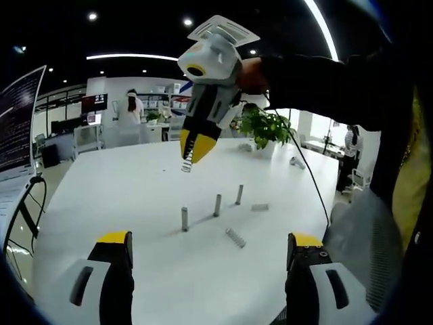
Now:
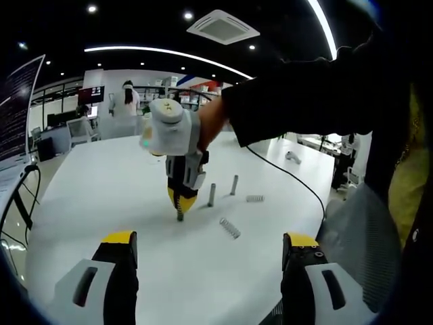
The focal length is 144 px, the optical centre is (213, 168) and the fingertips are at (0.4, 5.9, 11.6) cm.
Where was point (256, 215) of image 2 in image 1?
[261, 224]
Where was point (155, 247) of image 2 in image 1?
[160, 255]
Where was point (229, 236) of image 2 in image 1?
[235, 246]
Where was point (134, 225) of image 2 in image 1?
[140, 235]
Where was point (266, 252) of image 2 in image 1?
[271, 262]
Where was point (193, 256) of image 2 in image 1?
[199, 265]
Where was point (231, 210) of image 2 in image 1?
[237, 220]
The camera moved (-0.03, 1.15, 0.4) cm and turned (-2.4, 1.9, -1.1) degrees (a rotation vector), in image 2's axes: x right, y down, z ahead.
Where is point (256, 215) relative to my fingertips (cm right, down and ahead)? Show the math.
In image 1: (261, 224)
Lens distortion: small
Without the rotation = (261, 224) rotated by (2.4, -1.9, 1.1) degrees = (254, 217)
Shift in x = 254 − 256 = -2 px, too small to triangulate
Depth ≈ 32.6 cm
Right of the camera ≈ 10.4 cm
Down from the camera ≈ 11.4 cm
From the fingertips = (right, down, depth) − fingertips = (10.4, 11.4, 32.6) − (0.4, 5.9, 11.6) = (10.0, 5.5, 21.0) cm
Between the fingers? no
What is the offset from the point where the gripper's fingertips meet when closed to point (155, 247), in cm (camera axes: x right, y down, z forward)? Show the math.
In image 1: (160, 255)
Lens distortion: too large to triangulate
Depth ≈ 20.9 cm
Right of the camera ≈ -10.0 cm
Down from the camera ≈ 13.7 cm
From the fingertips = (right, down, depth) − fingertips = (-10.0, 13.7, 20.9) − (0.4, 5.9, 11.6) = (-10.4, 7.8, 9.3) cm
Between the fingers? no
